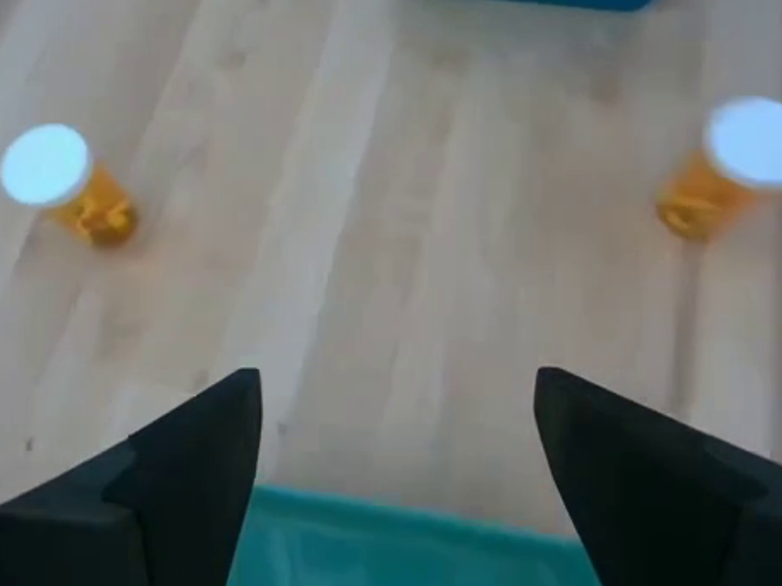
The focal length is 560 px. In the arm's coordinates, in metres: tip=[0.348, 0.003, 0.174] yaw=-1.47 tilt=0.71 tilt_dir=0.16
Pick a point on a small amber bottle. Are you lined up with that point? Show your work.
Small amber bottle: pixel (57, 180)
Where the gripper would land if lowered vertically: (390, 463)
Error right in the picture ≈ -0.158 m
Error up in the picture ≈ 0.128 m
Picture right, in the arm's axes = (cos(yaw), sin(yaw)) = (cos(-1.47), sin(-1.47)) = (0.101, -0.995)
Picture up, in the arm's axes = (-sin(yaw), cos(yaw)) = (0.995, 0.101)
Move = error right × picture right + error up × picture up = -0.158 × (0.101, -0.995) + 0.128 × (0.995, 0.101) = (0.111, 0.170) m
Target = tip + move = (0.348, 0.003) + (0.111, 0.170) = (0.459, 0.173) m
Length of the move = √(0.111² + 0.170²) = 0.203 m
Lined up (within 0.02 m)? 0.203 ≥ 0.02, so no
